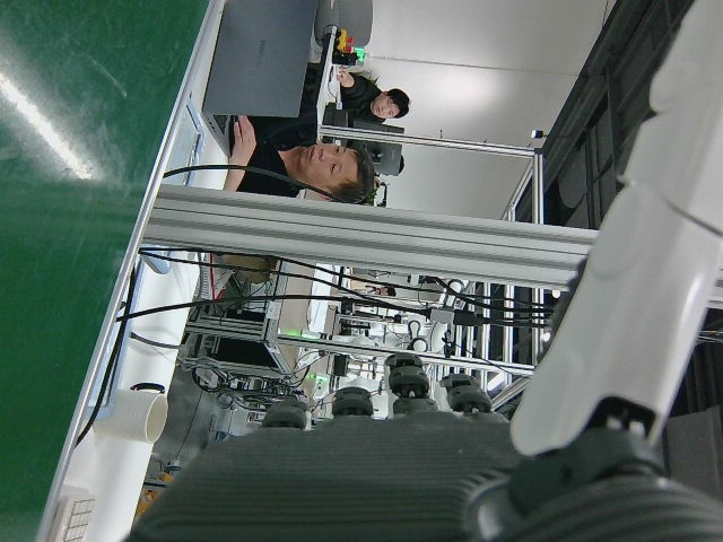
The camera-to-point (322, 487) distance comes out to 8.0 cm.
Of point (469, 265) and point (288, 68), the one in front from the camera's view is point (469, 265).
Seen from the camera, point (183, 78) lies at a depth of 43.0 cm.
